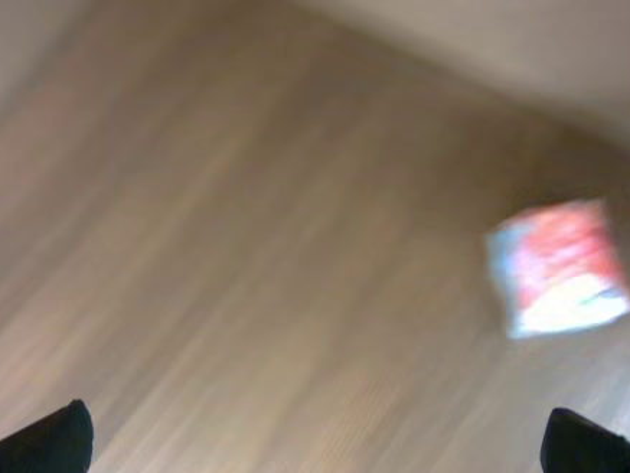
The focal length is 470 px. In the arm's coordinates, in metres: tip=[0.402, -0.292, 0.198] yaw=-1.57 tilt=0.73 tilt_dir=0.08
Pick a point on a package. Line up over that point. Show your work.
Package: at (557, 271)
Going straight down, the gripper lands at: (341, 410)
Gap right in the picture ≈ 0.131 m
Gap up in the picture ≈ 0.081 m
Picture right, in the arm's axes = (cos(yaw), sin(yaw)) = (cos(-1.57), sin(-1.57)) = (0.001, -1.000)
Picture up, in the arm's axes = (-sin(yaw), cos(yaw)) = (1.000, 0.001)
Move = gap right × picture right + gap up × picture up = 0.131 × (0.001, -1.000) + 0.081 × (1.000, 0.001) = (0.081, -0.131) m
Target = tip + move = (0.402, -0.292) + (0.081, -0.131) = (0.483, -0.423) m
Distance to move = √(0.081² + (-0.131)²) = 0.154 m
Already lined up (within 0.02 m)? 0.154 ≥ 0.02, so no
